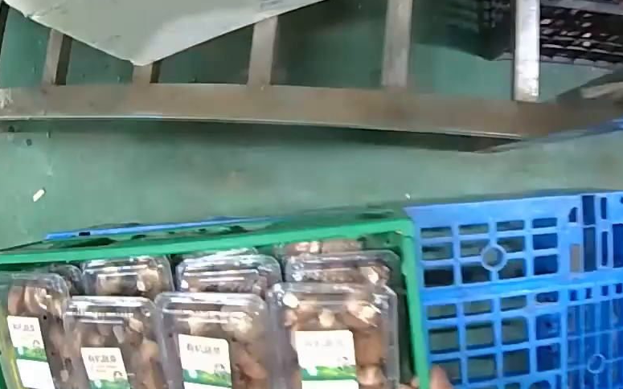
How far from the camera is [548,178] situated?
801 millimetres

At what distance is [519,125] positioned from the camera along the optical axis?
1.602ft

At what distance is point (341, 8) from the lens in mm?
815

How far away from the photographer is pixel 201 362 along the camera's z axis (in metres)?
0.489

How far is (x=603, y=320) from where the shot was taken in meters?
0.663

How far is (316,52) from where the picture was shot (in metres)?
0.836

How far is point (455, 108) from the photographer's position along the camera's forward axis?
0.491 meters

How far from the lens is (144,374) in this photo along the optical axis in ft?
1.742

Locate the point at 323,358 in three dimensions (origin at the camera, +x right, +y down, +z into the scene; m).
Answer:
(0.006, 0.162, 0.476)

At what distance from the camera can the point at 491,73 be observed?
31.63 inches
